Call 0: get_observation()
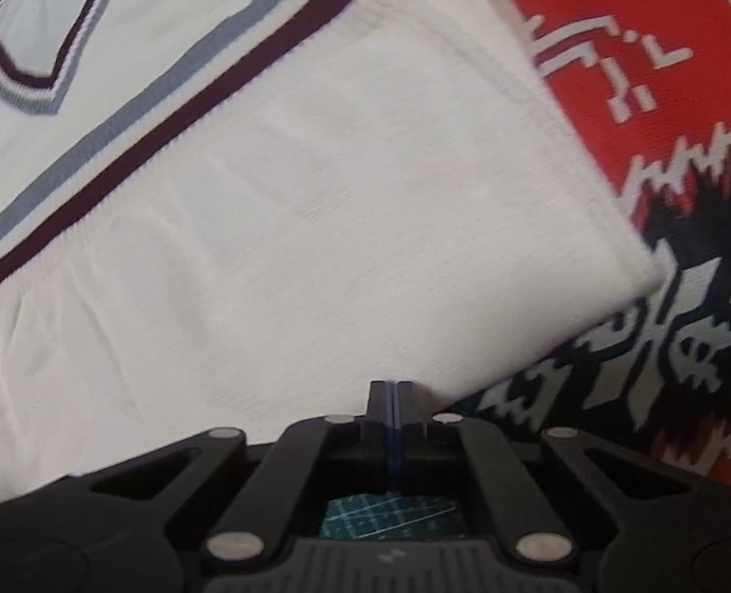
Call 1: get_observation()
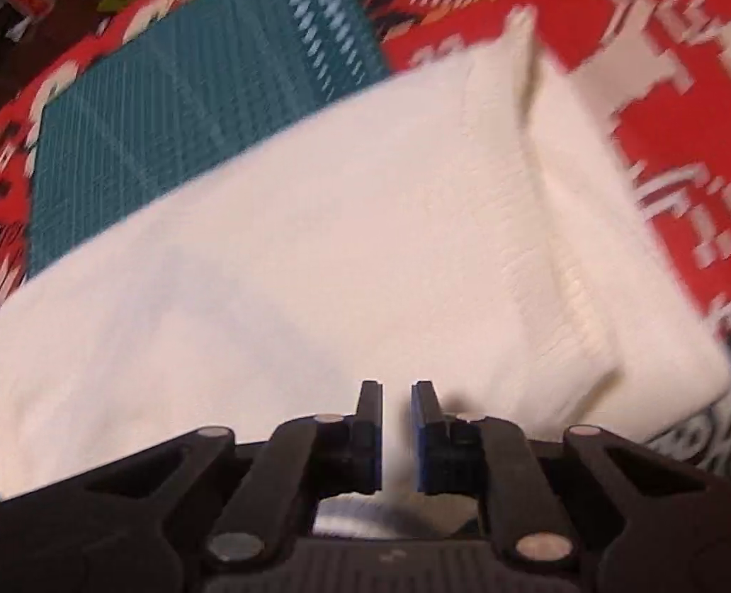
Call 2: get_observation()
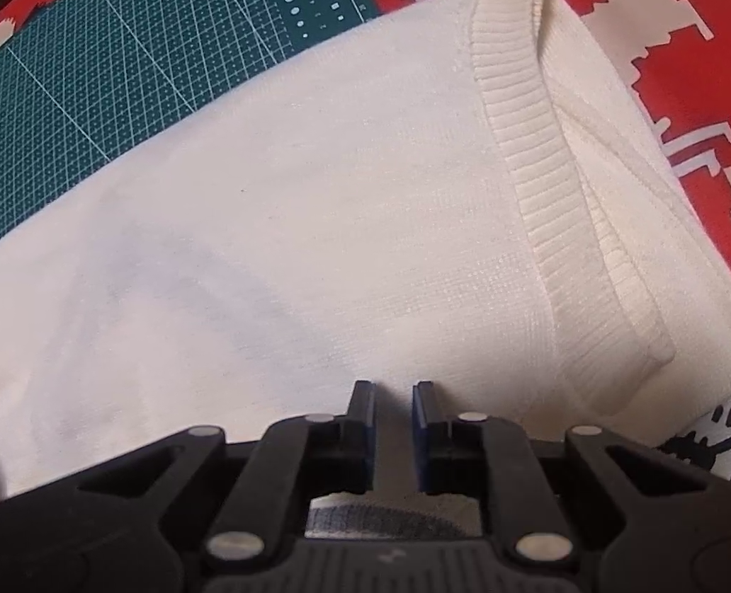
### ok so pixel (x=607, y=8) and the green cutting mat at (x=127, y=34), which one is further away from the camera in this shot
The green cutting mat at (x=127, y=34) is further away.

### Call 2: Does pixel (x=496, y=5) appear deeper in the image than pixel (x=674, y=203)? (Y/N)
Y

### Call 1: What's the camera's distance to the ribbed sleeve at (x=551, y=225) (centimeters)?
Roughly 21.2 cm from the viewpoint.

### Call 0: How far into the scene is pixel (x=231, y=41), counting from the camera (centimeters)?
Close to 21.4 cm.

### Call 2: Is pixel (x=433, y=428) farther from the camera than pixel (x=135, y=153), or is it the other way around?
Pixel (x=135, y=153) is further away.

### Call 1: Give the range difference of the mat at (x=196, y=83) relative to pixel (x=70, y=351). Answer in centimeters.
The mat at (x=196, y=83) is 5.2 cm farther back.

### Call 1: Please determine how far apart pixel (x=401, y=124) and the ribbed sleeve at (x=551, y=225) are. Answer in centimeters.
About 9.3 cm apart.

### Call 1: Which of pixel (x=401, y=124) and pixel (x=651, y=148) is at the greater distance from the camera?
The farther one is pixel (x=401, y=124).

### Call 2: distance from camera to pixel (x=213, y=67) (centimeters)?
It's about 25.7 cm away.

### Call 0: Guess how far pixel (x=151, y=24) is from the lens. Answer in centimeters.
Roughly 23.6 cm from the viewpoint.

